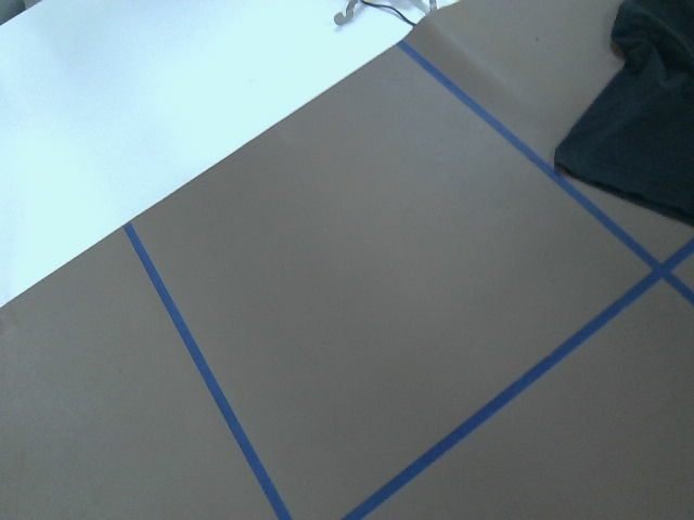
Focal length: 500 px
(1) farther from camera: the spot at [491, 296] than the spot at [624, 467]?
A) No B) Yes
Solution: B)
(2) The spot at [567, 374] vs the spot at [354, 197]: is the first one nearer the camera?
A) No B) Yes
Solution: B)
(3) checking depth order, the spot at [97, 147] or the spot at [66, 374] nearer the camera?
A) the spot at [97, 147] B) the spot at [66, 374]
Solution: B)
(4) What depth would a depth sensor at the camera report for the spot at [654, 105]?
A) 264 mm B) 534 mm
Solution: B)
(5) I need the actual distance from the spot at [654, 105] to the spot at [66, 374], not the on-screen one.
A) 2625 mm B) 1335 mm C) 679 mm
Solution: C)
